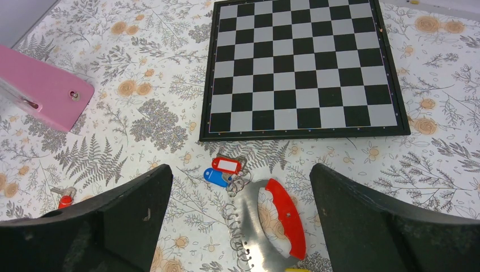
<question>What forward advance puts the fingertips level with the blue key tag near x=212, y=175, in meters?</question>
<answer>0.126 meters forward.</answer>
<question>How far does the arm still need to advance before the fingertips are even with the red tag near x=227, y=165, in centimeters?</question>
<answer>13.9 centimeters in the pointing direction.</answer>
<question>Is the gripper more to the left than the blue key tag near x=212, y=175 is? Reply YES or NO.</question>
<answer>NO</answer>
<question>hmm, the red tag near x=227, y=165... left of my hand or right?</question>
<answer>Left.</answer>
